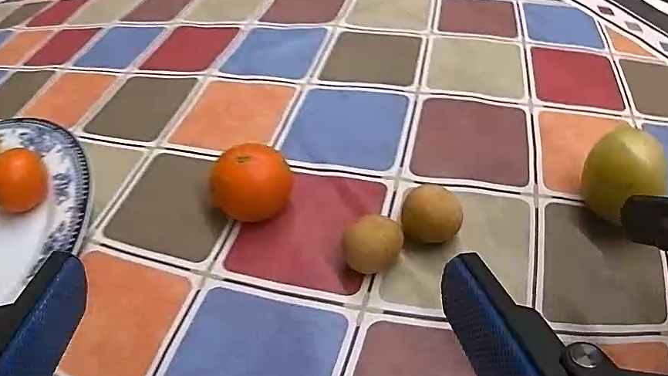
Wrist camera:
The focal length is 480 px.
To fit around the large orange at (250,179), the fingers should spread 40 mm.
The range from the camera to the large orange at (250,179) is 221 mm.
